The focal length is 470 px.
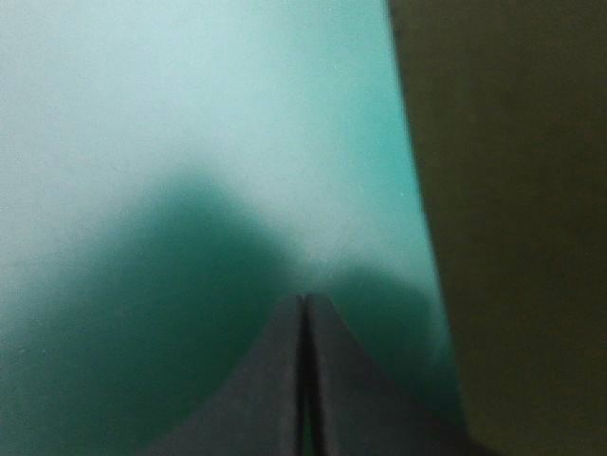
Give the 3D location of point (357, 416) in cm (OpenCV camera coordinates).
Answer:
(0.8, 3.0, 6.7)

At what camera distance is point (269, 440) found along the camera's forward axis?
0.202 ft

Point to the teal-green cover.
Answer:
[191,114]

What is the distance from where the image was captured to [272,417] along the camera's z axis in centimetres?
6.8

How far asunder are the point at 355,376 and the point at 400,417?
0.043 feet

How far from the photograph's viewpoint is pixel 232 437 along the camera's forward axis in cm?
6.2

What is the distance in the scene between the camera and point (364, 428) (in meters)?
0.064

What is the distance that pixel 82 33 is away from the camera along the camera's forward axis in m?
0.118

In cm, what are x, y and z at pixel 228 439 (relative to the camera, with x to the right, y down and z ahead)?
(-0.9, 3.1, 6.2)

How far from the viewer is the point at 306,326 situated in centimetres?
10.2

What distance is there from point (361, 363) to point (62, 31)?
104 mm

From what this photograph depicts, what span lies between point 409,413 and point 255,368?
0.028 metres

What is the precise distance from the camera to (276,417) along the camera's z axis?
68 millimetres

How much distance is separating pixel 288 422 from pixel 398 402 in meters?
0.017

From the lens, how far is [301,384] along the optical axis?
3.78 inches
